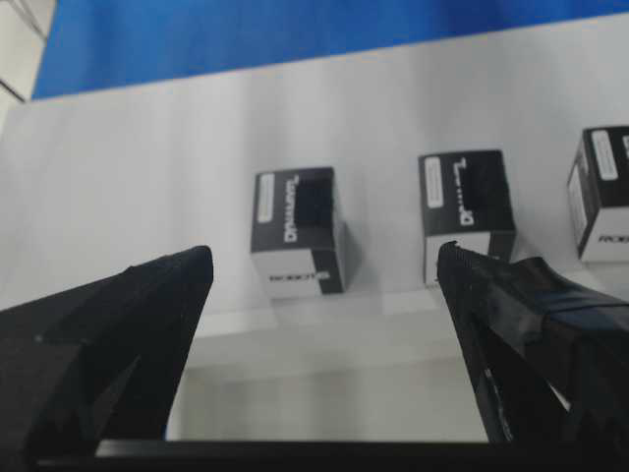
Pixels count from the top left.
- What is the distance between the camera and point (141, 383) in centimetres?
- Roughly 12.3 centimeters
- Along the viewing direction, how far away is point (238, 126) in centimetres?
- Roughly 48.5 centimeters
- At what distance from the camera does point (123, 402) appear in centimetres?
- Roughly 12.0 centimeters
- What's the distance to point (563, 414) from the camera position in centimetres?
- Roughly 11.8 centimeters
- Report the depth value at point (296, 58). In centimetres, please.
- Roughly 64.5 centimeters
